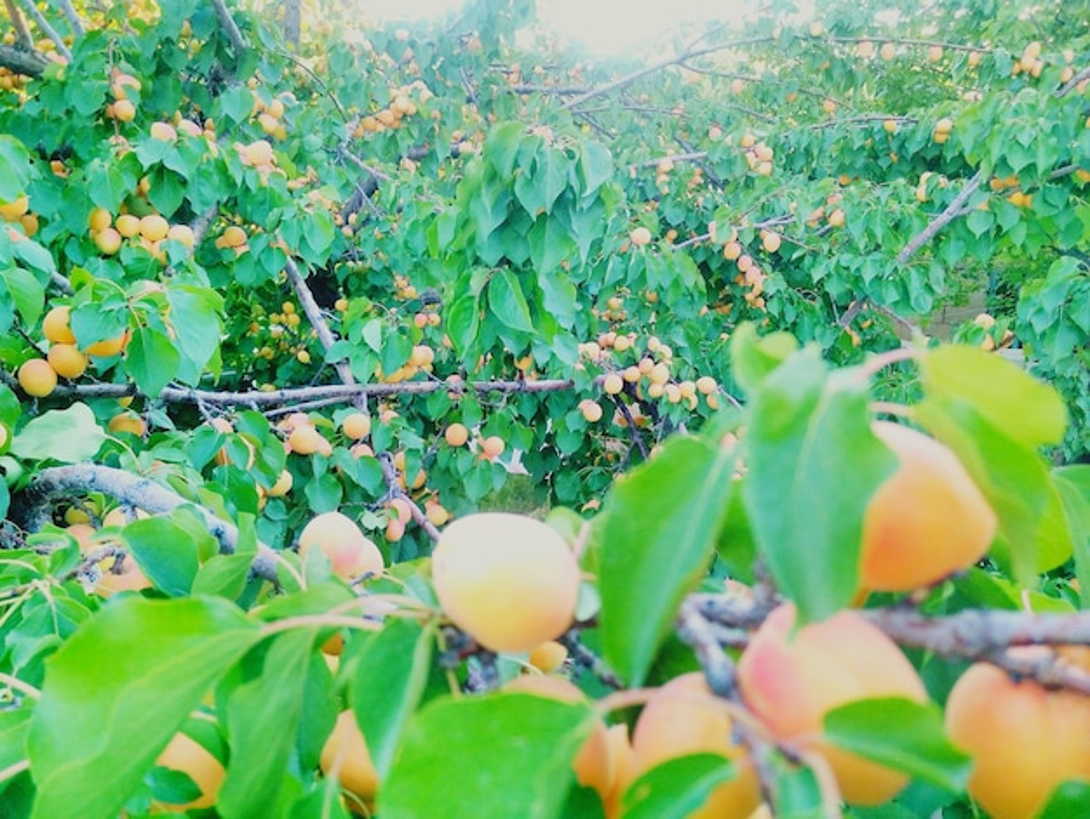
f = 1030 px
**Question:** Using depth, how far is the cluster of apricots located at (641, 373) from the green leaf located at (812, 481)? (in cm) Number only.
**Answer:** 134.0

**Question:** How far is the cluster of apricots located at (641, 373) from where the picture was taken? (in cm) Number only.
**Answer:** 159.2

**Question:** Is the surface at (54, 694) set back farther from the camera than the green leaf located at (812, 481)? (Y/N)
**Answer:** Y.

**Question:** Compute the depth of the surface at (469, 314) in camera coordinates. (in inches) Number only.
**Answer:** 43.1

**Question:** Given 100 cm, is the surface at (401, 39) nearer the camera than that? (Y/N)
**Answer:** N.

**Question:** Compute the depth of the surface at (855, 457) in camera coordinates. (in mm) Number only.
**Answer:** 256

